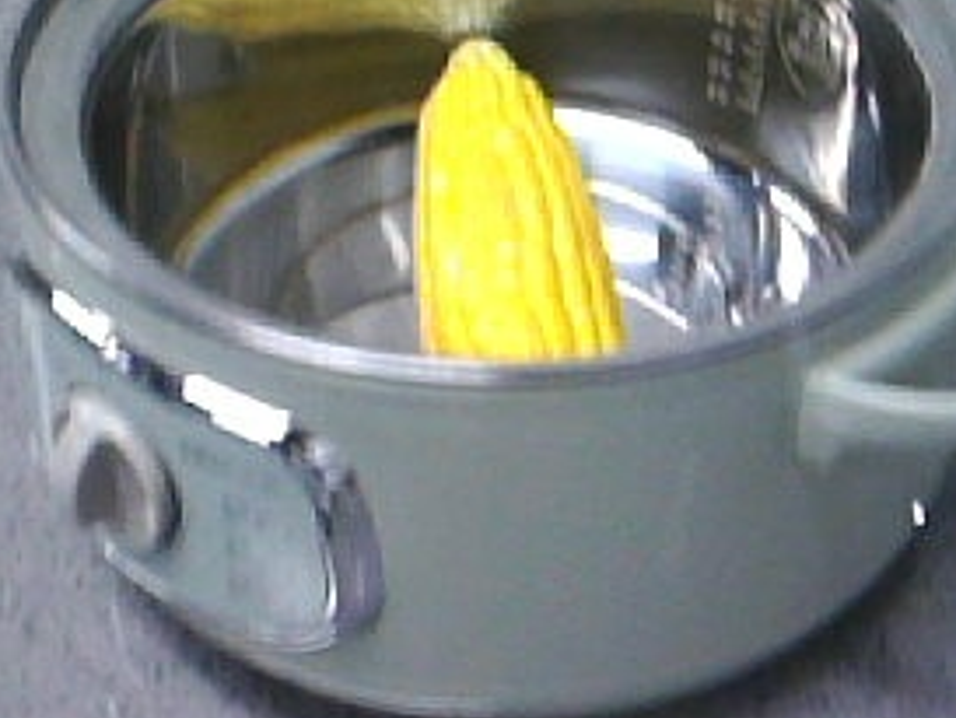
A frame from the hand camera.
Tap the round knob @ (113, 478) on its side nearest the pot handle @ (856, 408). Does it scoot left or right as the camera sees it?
left
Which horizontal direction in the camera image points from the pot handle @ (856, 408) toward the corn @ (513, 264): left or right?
left
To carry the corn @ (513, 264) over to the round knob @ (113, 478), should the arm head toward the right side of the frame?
no
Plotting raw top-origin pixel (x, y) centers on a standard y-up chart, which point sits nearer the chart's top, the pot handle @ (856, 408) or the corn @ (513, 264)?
the pot handle
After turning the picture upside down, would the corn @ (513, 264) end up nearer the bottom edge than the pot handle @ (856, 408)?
yes
